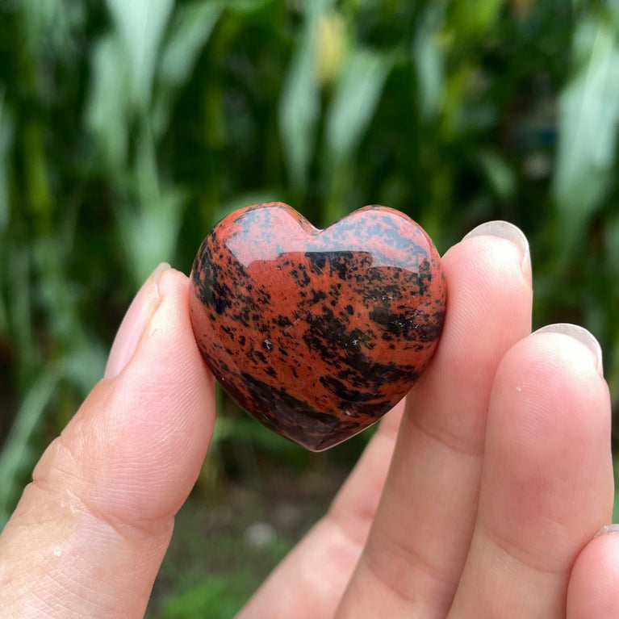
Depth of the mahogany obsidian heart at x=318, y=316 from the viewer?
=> About 10.4 cm from the camera.
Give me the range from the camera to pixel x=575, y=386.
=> About 10.0 cm from the camera.
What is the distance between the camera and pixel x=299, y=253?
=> 10.4 cm or so.
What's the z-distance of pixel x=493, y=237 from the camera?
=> Pixel x=493, y=237 sits about 11.3 cm away.
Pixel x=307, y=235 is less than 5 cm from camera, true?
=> No
